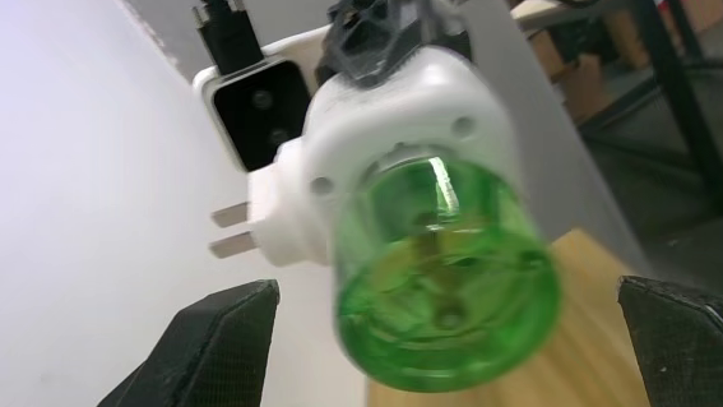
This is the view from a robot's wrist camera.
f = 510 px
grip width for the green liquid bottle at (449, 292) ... 4.4 cm
